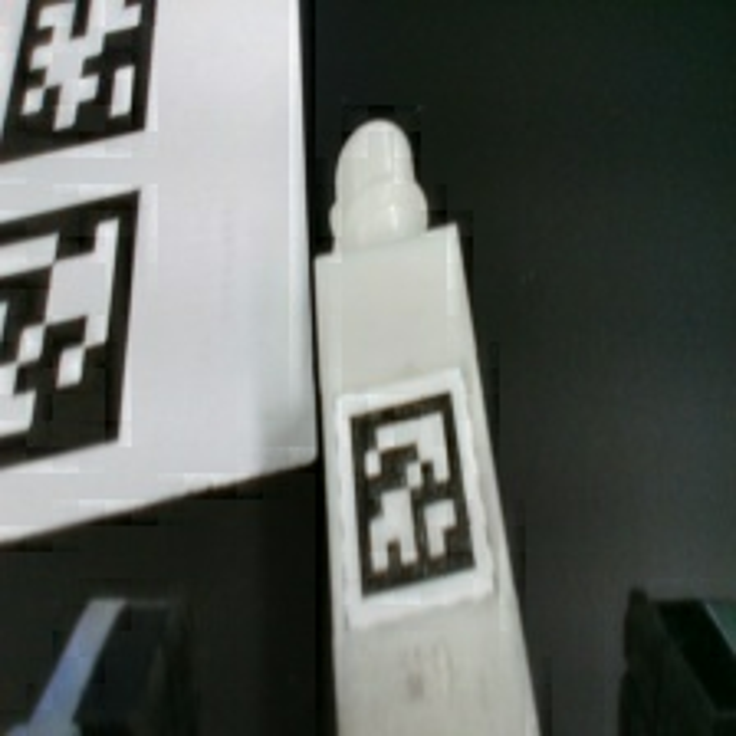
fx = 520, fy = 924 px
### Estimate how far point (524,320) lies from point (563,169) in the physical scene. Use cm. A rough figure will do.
In the real scene, point (563,169) and point (524,320) are separated by 3 centimeters, point to point.

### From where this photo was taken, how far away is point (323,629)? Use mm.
Relative to the camera, point (323,629) sits at a depth of 116 millimeters.

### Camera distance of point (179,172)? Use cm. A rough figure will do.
Along the camera's viewing axis, point (179,172) is 16 centimeters out.

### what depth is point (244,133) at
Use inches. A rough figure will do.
In this image, the depth of point (244,133) is roughly 6 inches.

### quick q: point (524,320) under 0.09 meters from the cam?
Nope.

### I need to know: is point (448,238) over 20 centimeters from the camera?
Nope.

